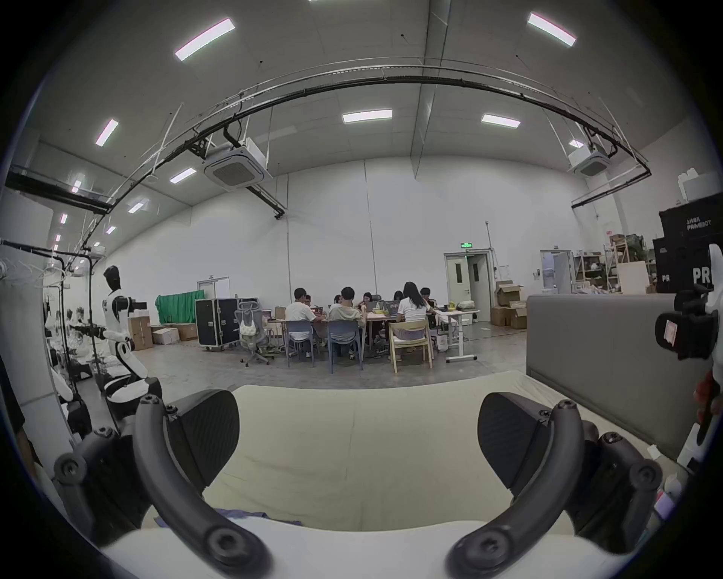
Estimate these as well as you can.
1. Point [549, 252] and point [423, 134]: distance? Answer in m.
5.93 meters.
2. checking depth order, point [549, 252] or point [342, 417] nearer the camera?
Point [342, 417].
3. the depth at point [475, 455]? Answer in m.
0.54 meters.
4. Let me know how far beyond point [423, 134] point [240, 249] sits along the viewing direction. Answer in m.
2.40 meters.
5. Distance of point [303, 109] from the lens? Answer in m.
3.70 meters.
